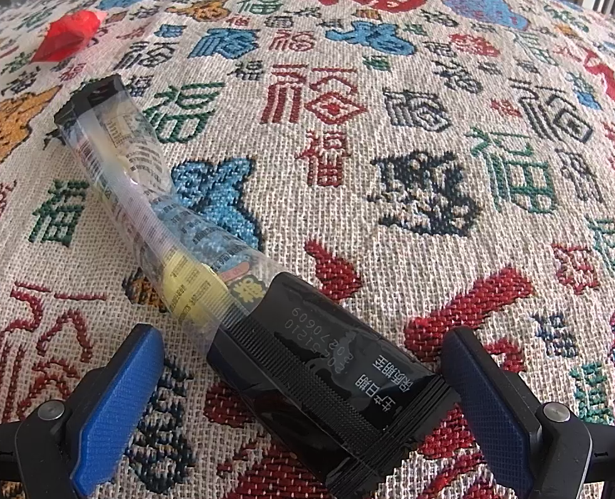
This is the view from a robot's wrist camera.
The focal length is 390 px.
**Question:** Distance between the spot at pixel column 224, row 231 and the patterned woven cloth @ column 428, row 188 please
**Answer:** 0.086 m.

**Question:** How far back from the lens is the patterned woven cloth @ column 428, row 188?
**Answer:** 0.157 m.

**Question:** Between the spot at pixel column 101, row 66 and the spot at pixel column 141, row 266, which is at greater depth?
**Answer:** The spot at pixel column 101, row 66.

